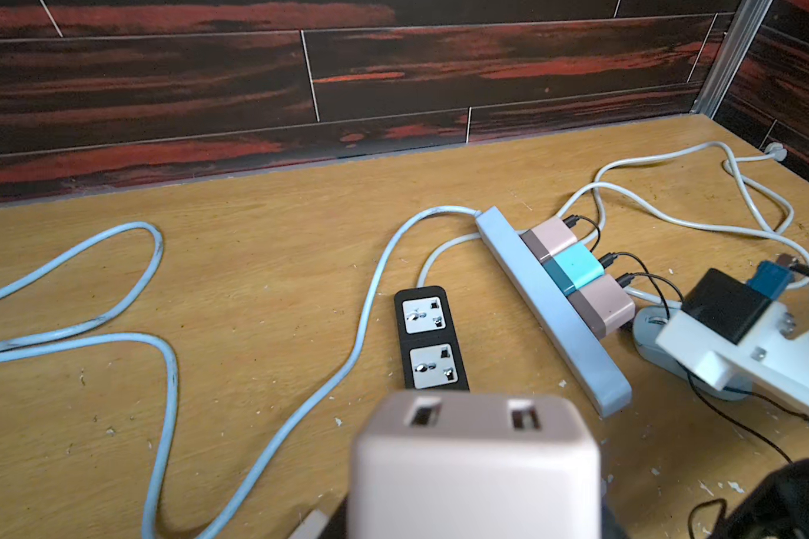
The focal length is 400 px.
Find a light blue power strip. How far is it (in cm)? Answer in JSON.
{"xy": [605, 385], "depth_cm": 30.0}
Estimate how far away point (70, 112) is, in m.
0.425
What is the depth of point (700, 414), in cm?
33.8
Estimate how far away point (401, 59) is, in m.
0.522
